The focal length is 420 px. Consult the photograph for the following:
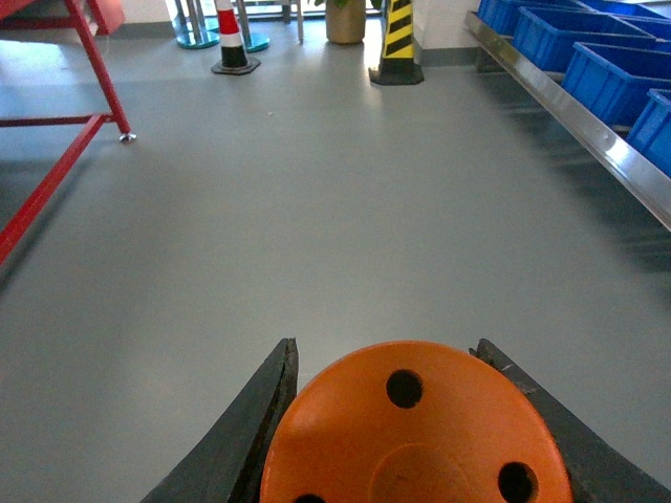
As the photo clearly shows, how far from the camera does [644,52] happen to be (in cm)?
171.2

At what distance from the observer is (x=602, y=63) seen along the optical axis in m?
1.53

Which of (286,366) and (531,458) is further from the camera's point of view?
(286,366)

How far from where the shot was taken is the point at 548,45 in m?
1.84

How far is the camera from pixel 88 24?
1928 millimetres

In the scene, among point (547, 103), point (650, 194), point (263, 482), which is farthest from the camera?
point (547, 103)

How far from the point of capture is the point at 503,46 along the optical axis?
7.079ft

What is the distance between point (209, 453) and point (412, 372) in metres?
0.04

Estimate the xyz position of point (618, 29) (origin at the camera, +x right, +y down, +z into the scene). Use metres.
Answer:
(1.372, -1.156, 2.075)

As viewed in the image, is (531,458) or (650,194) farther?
(650,194)

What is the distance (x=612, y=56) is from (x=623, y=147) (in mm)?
583

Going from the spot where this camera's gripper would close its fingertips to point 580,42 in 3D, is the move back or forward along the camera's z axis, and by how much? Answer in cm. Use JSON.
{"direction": "forward", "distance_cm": 170.9}

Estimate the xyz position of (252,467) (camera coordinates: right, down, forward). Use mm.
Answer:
(-14, 33, 66)

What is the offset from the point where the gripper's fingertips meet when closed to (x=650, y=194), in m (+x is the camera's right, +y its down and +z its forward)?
(0.942, -0.230, 1.184)

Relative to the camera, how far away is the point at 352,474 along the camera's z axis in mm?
61

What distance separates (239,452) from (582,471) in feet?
0.17

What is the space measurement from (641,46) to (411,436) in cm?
248.0

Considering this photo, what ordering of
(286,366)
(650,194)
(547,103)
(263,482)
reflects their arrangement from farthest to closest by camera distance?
(547,103)
(650,194)
(286,366)
(263,482)

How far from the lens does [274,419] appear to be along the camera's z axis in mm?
75

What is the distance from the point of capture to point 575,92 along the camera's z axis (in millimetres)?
1685

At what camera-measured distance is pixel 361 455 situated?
63 mm

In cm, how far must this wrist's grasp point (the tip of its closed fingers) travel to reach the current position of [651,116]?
164.7

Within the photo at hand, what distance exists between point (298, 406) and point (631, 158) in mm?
1641

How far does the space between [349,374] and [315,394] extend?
0.01m

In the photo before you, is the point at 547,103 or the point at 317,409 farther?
the point at 547,103

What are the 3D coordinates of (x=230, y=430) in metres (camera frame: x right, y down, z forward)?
(-0.019, 0.028, 0.069)

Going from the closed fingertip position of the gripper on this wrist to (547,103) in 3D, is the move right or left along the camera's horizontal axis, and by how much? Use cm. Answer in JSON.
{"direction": "right", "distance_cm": 86.7}
